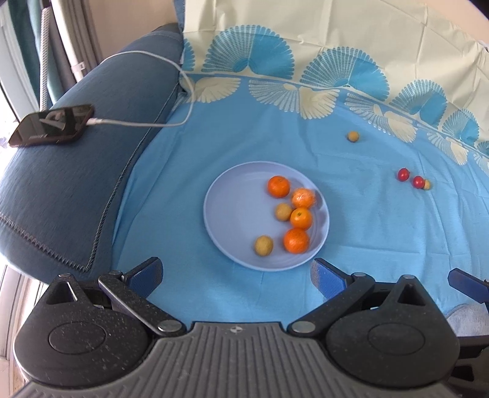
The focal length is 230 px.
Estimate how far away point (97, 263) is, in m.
0.274
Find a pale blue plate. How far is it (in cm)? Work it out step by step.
Location: (226, 195)
Opposite edges: (203, 216), (329, 216)
Span in the image = 329 - 203 = 126 px
True span ≈ 19.9 cm
Depth = focal length × true span / span in the image = 230 × 19.9 / 126 = 36.3 cm
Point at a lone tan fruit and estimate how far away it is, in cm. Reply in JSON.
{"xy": [353, 136], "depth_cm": 47.1}
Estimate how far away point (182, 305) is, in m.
0.288
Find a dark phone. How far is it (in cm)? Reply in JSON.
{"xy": [52, 125], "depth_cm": 24.0}
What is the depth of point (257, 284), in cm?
30.7
